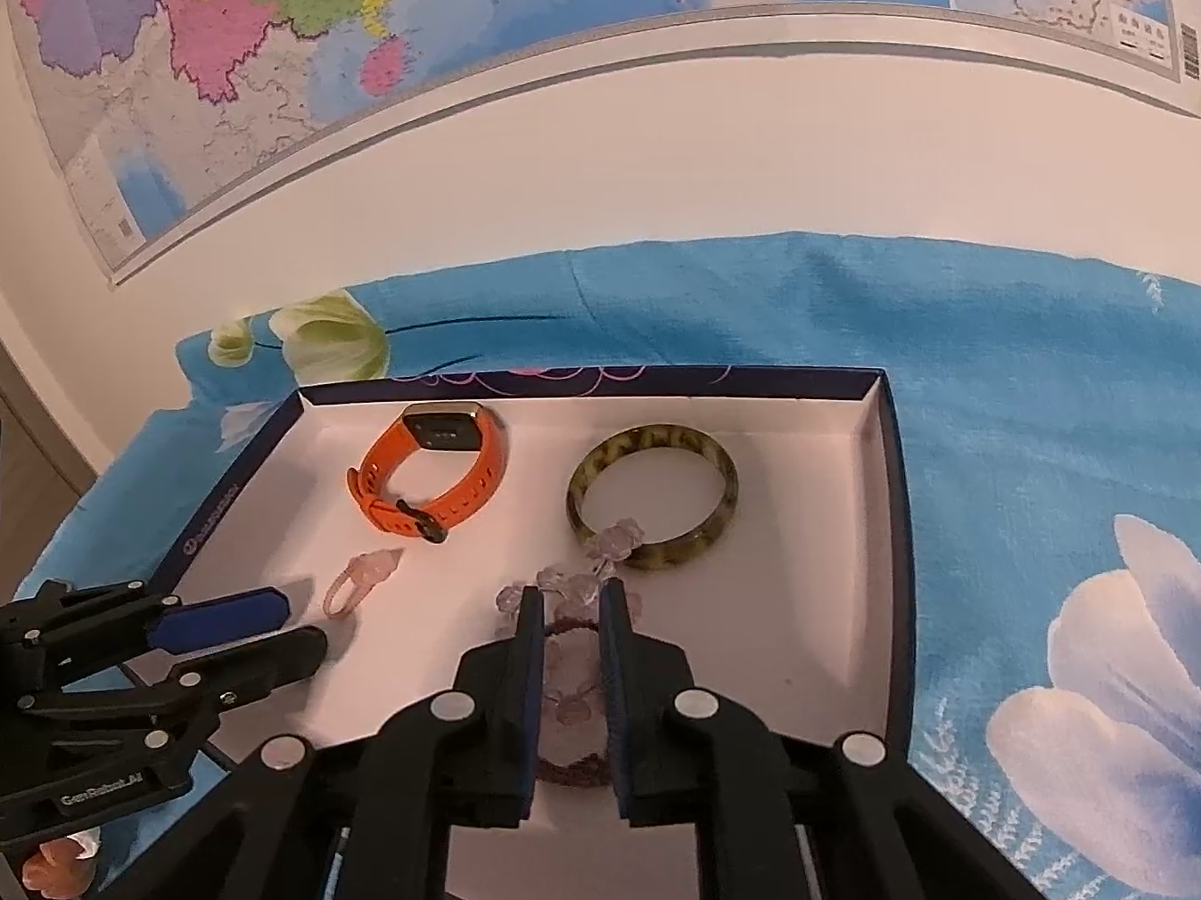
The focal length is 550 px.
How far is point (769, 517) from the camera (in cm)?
17.6
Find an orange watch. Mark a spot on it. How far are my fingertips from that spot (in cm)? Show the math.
Where the fingertips would meet: pixel (570, 618), depth: about 12.9 cm
Orange watch: pixel (426, 424), depth: about 24.0 cm
Ahead = object depth - fingertip depth = 24.0 - 12.9 = 11.1 cm
Right of the fingertips: about -6.4 cm
Down from the fingertips: about -5.6 cm
Straight-line distance = sqrt(ahead^2 + right^2 + down^2) = sqrt(11.1^2 + (-6.4)^2 + (-5.6)^2) = 14.0 cm
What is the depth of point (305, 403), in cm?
29.4
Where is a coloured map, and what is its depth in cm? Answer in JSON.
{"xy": [184, 78], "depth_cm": 24.8}
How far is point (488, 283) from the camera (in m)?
0.295
